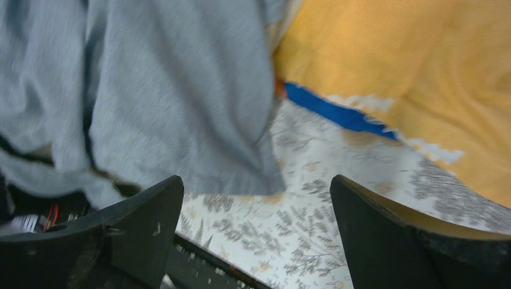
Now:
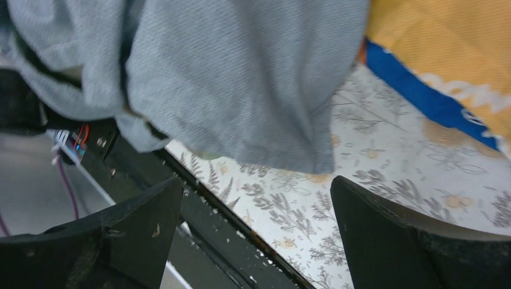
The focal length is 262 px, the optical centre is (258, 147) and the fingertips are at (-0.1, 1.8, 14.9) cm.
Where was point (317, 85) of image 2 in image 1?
[250, 120]
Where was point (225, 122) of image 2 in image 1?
[178, 160]
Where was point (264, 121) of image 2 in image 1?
[210, 154]
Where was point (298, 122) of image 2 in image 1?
[243, 153]
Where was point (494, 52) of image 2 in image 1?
[366, 71]
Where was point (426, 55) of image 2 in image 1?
[325, 82]
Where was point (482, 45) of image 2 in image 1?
[357, 68]
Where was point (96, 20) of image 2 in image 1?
[62, 102]
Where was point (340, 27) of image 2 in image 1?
[255, 74]
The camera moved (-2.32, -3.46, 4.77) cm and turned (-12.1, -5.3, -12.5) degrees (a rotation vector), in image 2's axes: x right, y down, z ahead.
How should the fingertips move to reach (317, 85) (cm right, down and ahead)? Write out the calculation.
Same point in image 1: (250, 120)
Lens distortion: small
Without the rotation = (250, 120) rotated by (12.1, 5.3, 12.5) degrees = (287, 64)
Disparity in x = 287 - 317 = -30 px
Pixels from centre = 287 - 258 = 29 px
Depth = (focal length × move right - pixels from centre × move ahead) / disparity = (262 × (-2.32) - 29 × 4.77) / (-30) = (-607.84 - 138.33) / (-30) = -746.17 / (-30) = 24.9 cm
Right of the camera = (x - centre x) × depth / focal length = (317 - 258) × 24.9 / 262 = 5.6 cm
Down from the camera = (y - centre y) × depth / focal length = (85 - 147) × 24.9 / 262 = -5.9 cm
Offset = (right, down, depth) - fingertips = (5.6, -5.9, 24.9) - (-0.1, 1.8, 14.9) = (5.7, -7.7, 10.0) cm
If I closed now, would that point be between the fingertips? no
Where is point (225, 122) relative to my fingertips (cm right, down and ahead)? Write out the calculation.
Same point in image 1: (178, 160)
Lens distortion: small
Without the rotation = (178, 160) rotated by (12.1, 5.3, 12.5) degrees = (208, 90)
Disparity in y = 90 - 122 = -32 px
Pixels from centre = 90 - 147 = -57 px
Depth = (focal length × move down - pixels from centre × move ahead) / disparity = (262 × (-3.46) - (-57) × 4.77) / (-32) = (-906.52 - (-271.89)) / (-32) = -634.63 / (-32) = 19.8 cm
Right of the camera = (x - centre x) × depth / focal length = (225 - 258) × 19.8 / 262 = -2.5 cm
Down from the camera = (y - centre y) × depth / focal length = (122 - 147) × 19.8 / 262 = -1.9 cm
Offset = (right, down, depth) - fingertips = (-2.5, -1.9, 19.8) - (-0.1, 1.8, 14.9) = (-2.4, -3.7, 4.9) cm
If I closed now, would that point be between the fingertips? no
